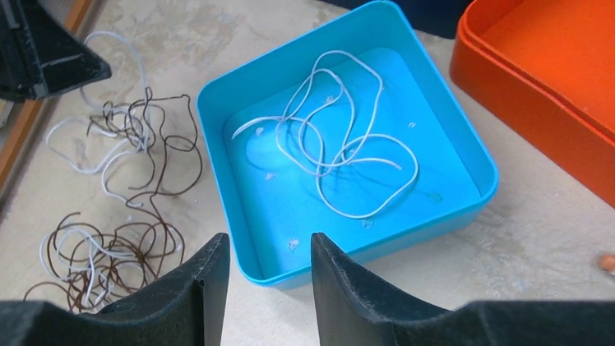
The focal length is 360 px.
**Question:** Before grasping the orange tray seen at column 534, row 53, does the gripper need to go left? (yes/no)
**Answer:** No.

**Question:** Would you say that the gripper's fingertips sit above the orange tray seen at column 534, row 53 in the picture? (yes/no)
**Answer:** No.

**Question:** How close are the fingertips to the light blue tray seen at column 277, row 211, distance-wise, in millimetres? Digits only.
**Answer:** 169

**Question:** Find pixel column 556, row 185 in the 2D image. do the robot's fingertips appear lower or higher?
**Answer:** Lower.

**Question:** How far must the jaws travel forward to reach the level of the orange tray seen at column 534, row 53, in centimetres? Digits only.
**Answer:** 19.3

